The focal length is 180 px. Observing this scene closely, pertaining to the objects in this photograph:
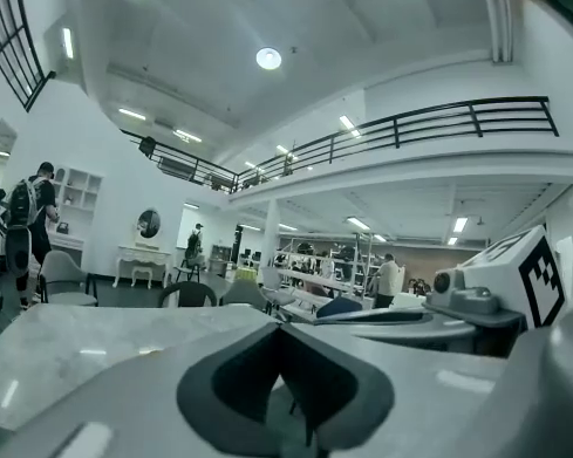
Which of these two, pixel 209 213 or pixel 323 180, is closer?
pixel 323 180

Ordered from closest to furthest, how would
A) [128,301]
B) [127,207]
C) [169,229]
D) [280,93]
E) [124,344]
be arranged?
[124,344]
[128,301]
[127,207]
[169,229]
[280,93]

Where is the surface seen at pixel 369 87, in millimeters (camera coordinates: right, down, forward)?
(1729, -2920, 2954)

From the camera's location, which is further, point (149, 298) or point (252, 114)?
point (252, 114)

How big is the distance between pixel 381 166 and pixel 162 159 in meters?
5.630

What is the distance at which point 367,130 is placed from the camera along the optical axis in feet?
9.937

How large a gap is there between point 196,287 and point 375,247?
7287mm

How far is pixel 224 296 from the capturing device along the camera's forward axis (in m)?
1.578

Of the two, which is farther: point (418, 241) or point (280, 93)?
point (418, 241)

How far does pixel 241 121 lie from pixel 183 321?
6873mm

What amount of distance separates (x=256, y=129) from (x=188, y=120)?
302.8cm

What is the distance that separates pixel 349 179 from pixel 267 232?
2.108 m

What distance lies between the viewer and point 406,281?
6.151 meters

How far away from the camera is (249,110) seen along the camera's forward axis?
525.3 centimetres

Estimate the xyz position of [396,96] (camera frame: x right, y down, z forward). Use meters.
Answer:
(2.042, -2.447, 2.582)

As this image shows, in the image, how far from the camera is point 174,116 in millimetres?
5533

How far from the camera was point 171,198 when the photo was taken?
3293 mm

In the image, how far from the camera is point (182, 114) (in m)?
5.482

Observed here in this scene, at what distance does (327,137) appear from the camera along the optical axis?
10.892 feet

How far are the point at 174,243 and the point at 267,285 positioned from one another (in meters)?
2.167

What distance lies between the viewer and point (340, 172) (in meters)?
2.752

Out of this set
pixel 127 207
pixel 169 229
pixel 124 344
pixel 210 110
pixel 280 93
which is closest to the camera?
pixel 124 344

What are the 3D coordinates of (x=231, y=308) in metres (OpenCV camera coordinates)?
(-0.326, 0.477, 0.973)
